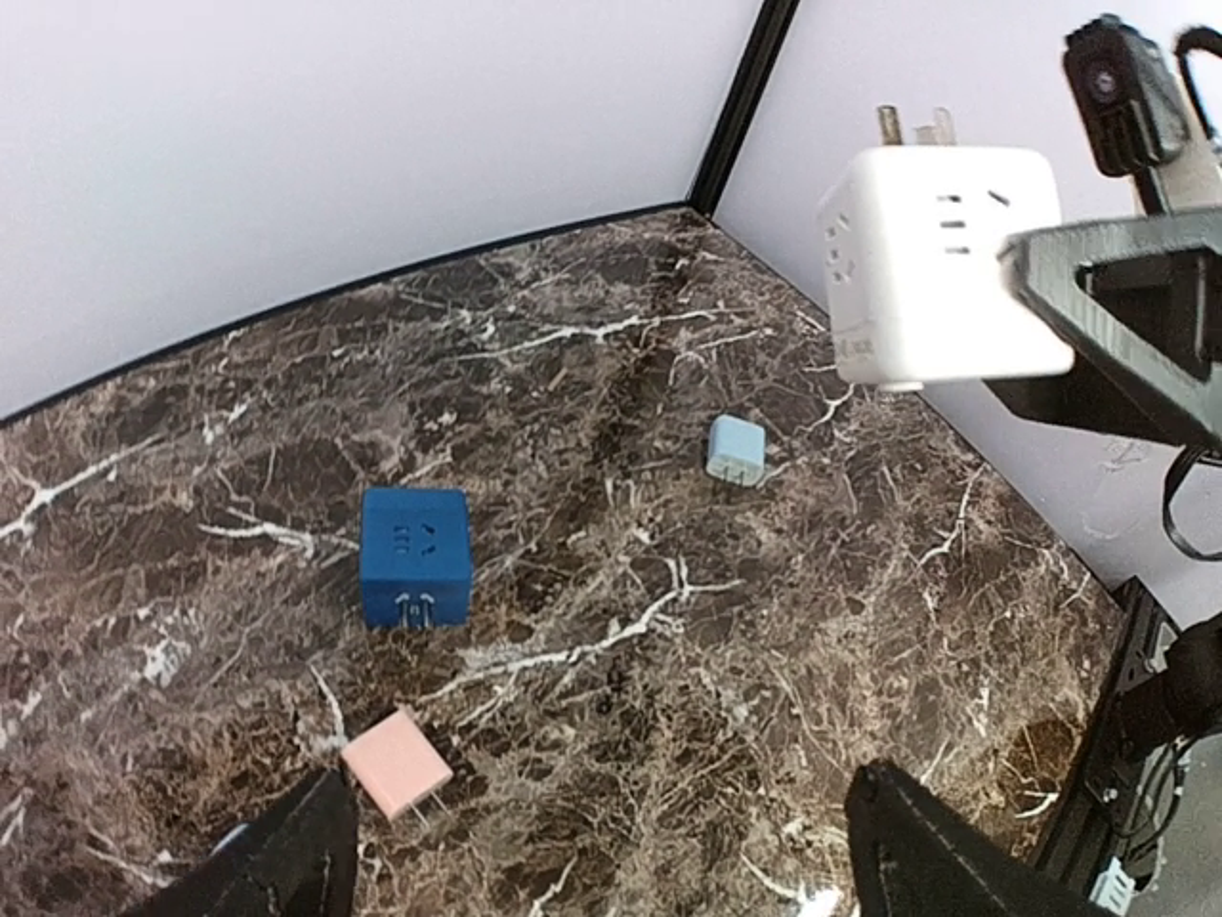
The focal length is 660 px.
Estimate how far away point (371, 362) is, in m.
0.490
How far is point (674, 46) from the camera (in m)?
0.605
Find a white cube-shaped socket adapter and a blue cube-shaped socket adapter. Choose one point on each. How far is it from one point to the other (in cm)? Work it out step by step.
White cube-shaped socket adapter: at (919, 220), depth ≈ 13.3 cm
Blue cube-shaped socket adapter: at (417, 568), depth ≈ 32.8 cm
Difference across the image ≈ 20.1 cm
Depth difference = 32.8 − 13.3 = 19.5 cm
Straight-line distance = √(difference across the image² + depth difference²) = √(20.1² + 19.5²) = 28.0 cm
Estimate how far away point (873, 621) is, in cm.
44.7
